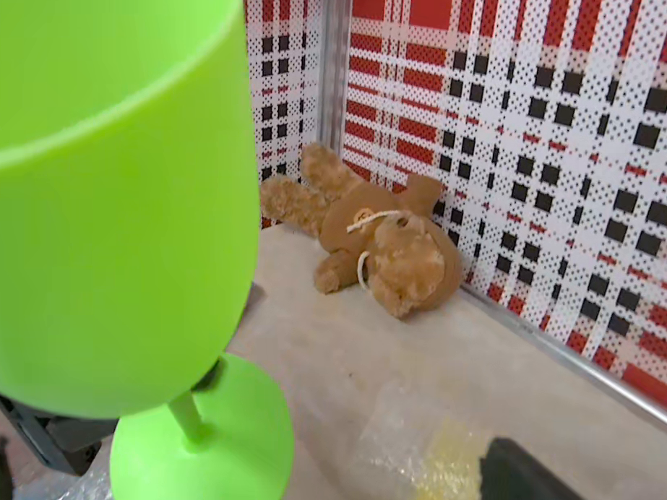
Query: Give me the depth of the surface at (321, 272). Answer in a sentence.
Result: The camera is separated from the surface at (321, 272) by 67.6 cm.
Query: Tell me the distance from the viewpoint to the surface at (395, 432). Answer in a sentence.
Result: The estimated depth of the surface at (395, 432) from the camera is 40.5 cm.
Query: The surface at (634, 166) or the surface at (298, 199), farther from camera? Answer in a sentence.
Result: In terms of distance to the camera, between the surface at (634, 166) and the surface at (298, 199) the larger belongs to the surface at (298, 199).
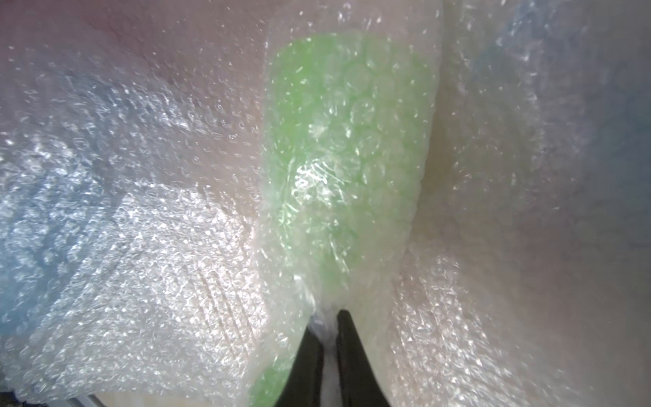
Query: Give me the depth of the surface at (497, 375). Answer in a sentence.
Result: The camera is separated from the surface at (497, 375) by 12.4 cm.
Query: Tell me the distance from the viewpoint to the surface at (603, 398). Answer in a sentence.
Result: The estimated depth of the surface at (603, 398) from the camera is 11.4 cm.
Query: The surface at (231, 194) or the surface at (343, 53), farther from camera? Answer in a sentence.
Result: In terms of distance to the camera, between the surface at (231, 194) and the surface at (343, 53) the larger belongs to the surface at (231, 194).
